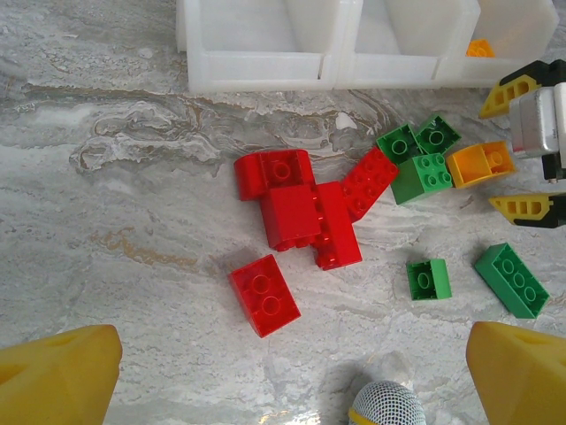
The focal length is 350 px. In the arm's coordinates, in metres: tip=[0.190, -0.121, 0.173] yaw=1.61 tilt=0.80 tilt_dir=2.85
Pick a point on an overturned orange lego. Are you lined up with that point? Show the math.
Overturned orange lego: pixel (478, 164)
Going straight down, the gripper lands at: (217, 329)
Error right in the image ~ 0.222 m
Error up in the image ~ 0.141 m
Image right, in the arm's axes = (cos(yaw), sin(yaw)) = (cos(1.61), sin(1.61)) = (-0.039, 0.999)
Image up, in the arm's axes = (-sin(yaw), cos(yaw)) = (-0.999, -0.039)
Move = error right * image right + error up * image up = 0.222 * (-0.039, 0.999) + 0.141 * (-0.999, -0.039) = (-0.150, 0.216) m
Target = tip + move = (0.190, -0.121) + (-0.150, 0.216) = (0.040, 0.095) m
Length of the move = sqrt((-0.150)**2 + 0.216**2) = 0.263 m
Lined up (within 0.02 m)? 0.263 >= 0.02, so no
